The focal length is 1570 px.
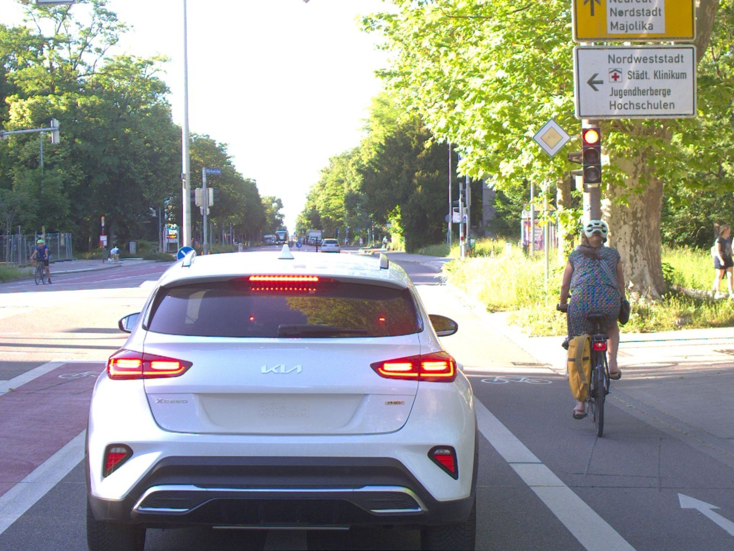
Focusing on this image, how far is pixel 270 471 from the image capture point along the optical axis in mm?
6697

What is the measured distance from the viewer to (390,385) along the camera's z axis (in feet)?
22.3

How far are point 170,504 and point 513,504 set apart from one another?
337 centimetres

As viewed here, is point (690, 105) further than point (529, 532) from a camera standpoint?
Yes

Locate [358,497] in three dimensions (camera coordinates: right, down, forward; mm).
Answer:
(-39, 934, 6678)

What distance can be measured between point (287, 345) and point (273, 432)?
1.25ft

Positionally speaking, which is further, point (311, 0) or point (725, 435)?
point (311, 0)

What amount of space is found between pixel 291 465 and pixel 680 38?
688 inches

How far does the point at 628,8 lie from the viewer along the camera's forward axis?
22.8 meters

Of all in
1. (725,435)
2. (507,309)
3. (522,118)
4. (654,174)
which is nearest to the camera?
(725,435)

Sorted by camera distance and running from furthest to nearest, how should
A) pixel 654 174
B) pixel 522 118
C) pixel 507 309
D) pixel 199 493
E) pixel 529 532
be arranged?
pixel 507 309 → pixel 654 174 → pixel 522 118 → pixel 529 532 → pixel 199 493

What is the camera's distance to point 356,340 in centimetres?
684

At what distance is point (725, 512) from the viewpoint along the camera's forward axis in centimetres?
936

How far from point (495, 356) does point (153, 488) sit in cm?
1504

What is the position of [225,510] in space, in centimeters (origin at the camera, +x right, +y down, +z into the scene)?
(-61, 100, 672)

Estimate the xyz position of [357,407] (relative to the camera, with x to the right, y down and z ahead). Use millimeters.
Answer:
(-41, 564, 6761)

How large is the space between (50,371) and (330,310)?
12.1m

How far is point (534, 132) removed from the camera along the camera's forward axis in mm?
24583

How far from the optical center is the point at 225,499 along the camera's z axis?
666cm

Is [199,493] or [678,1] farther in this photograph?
[678,1]

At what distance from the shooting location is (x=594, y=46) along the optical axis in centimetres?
2467

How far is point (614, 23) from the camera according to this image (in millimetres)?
22802

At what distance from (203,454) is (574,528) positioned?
2782mm
